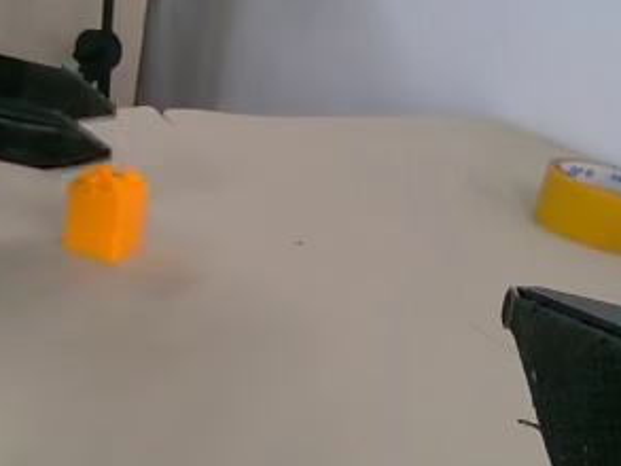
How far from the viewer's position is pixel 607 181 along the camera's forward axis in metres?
0.64

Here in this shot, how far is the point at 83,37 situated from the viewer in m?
0.98

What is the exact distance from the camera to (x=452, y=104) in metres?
0.99

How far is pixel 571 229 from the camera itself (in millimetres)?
612

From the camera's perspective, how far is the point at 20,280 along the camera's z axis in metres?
0.37

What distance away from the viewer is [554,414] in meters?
0.10

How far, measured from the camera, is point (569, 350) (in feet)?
0.31

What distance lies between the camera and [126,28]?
1086mm
